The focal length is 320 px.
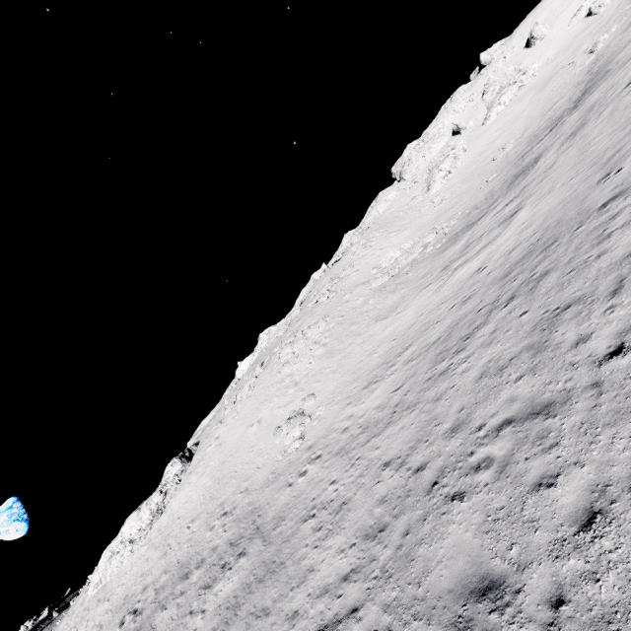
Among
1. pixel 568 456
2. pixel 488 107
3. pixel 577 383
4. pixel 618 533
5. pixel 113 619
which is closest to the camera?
pixel 618 533

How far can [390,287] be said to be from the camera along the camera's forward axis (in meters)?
29.5

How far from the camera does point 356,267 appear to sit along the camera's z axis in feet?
140

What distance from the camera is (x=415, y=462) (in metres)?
10.5

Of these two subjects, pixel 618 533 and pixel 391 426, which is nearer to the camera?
pixel 618 533

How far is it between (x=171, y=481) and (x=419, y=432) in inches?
1274

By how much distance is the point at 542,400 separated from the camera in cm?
801

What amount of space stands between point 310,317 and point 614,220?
30.3m

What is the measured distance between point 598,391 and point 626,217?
7.72 metres

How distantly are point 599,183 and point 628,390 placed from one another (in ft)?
40.5

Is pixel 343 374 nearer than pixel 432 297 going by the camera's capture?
No

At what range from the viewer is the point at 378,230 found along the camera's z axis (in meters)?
50.8

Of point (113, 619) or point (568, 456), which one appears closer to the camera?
point (568, 456)

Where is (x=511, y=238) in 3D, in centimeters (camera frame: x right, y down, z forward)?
(1110, -439, 1789)

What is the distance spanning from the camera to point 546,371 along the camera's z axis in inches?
340

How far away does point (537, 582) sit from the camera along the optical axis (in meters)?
5.31

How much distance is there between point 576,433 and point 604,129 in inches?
825

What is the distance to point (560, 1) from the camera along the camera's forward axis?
53906 millimetres

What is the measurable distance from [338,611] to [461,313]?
1303 cm

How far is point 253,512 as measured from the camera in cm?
1823

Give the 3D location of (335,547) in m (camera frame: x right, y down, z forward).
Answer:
(0.68, 7.82, 10.62)

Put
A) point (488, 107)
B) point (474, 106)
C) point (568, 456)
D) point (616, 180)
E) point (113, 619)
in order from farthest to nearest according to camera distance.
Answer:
1. point (474, 106)
2. point (488, 107)
3. point (113, 619)
4. point (616, 180)
5. point (568, 456)

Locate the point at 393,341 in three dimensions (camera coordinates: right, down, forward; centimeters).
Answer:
(527, 176, 2122)
